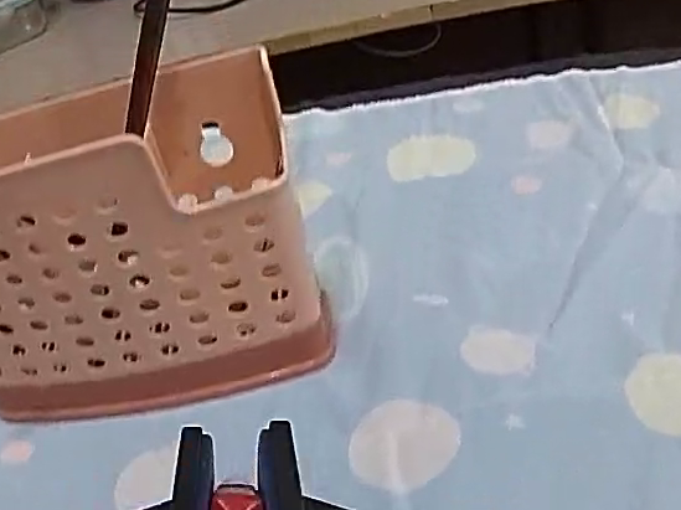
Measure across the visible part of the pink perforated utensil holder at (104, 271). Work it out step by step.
Physical size ≈ 15.7 cm
Opposite edges: (63, 99), (140, 408)
Size in the image = √((140 − 63)² + (408 − 99)²) = 318 px
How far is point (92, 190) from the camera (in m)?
0.31
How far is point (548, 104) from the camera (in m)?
0.51
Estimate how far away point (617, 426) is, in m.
0.29
